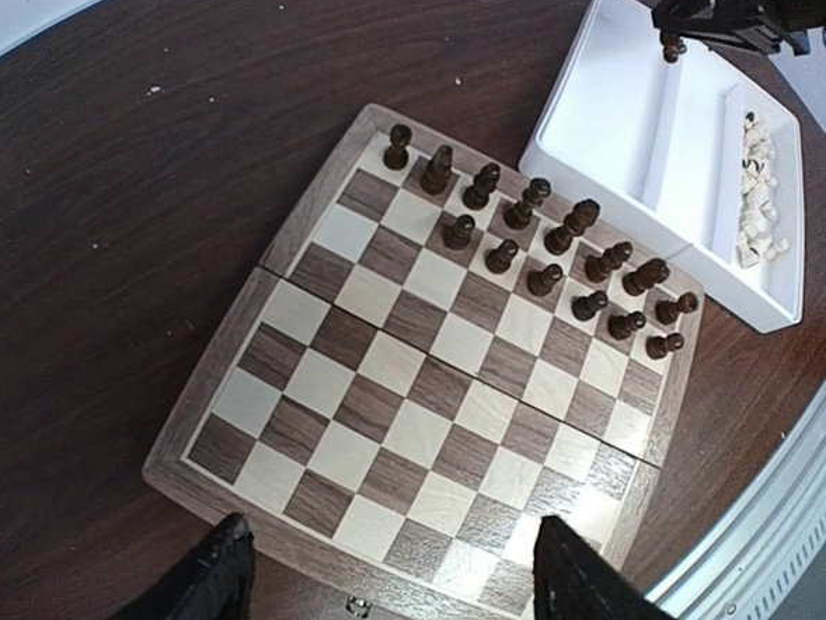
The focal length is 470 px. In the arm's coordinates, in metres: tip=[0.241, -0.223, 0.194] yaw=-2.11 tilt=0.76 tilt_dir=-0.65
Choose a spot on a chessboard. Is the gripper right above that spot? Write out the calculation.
Chessboard: at (394, 406)
Where the gripper would land: (365, 489)
Offset right in the image ≈ 0.015 m
Offset up in the image ≈ 0.046 m
Image right, in the arm's axes = (cos(yaw), sin(yaw)) = (cos(-2.11), sin(-2.11)) = (-0.513, -0.858)
Image up, in the arm's axes = (-sin(yaw), cos(yaw)) = (0.858, -0.513)
Move = offset right · image right + offset up · image up = 0.015 · (-0.513, -0.858) + 0.046 · (0.858, -0.513) = (0.032, -0.036) m
Target = tip + move = (0.241, -0.223) + (0.032, -0.036) = (0.273, -0.259) m
Distance to move = √(0.032² + (-0.036)²) = 0.048 m
Lined up (within 0.02 m)? 0.048 ≥ 0.02, so no
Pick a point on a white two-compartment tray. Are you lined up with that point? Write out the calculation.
White two-compartment tray: at (637, 135)
Where the gripper would land: (365, 489)
Offset right in the image ≈ 0.233 m
Offset up in the image ≈ 0.276 m
Image right, in the arm's axes = (cos(yaw), sin(yaw)) = (cos(-2.11), sin(-2.11)) = (-0.513, -0.858)
Image up, in the arm's axes = (-sin(yaw), cos(yaw)) = (0.858, -0.513)
Move = offset right · image right + offset up · image up = 0.233 · (-0.513, -0.858) + 0.276 · (0.858, -0.513) = (0.117, -0.342) m
Target = tip + move = (0.241, -0.223) + (0.117, -0.342) = (0.358, -0.565) m
Distance to move = √(0.117² + (-0.342)²) = 0.361 m
Lined up (within 0.02 m)? 0.361 ≥ 0.02, so no
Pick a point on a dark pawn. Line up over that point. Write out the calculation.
Dark pawn: at (400, 135)
Where the gripper would land: (365, 489)
Offset right in the image ≈ 0.014 m
Offset up in the image ≈ 0.202 m
Image right, in the arm's axes = (cos(yaw), sin(yaw)) = (cos(-2.11), sin(-2.11)) = (-0.513, -0.858)
Image up, in the arm's axes = (-sin(yaw), cos(yaw)) = (0.858, -0.513)
Move = offset right · image right + offset up · image up = 0.014 · (-0.513, -0.858) + 0.202 · (0.858, -0.513) = (0.166, -0.116) m
Target = tip + move = (0.241, -0.223) + (0.166, -0.116) = (0.407, -0.339) m
Distance to move = √(0.166² + (-0.116)²) = 0.203 m
Already lined up (within 0.02 m)? 0.203 ≥ 0.02, so no
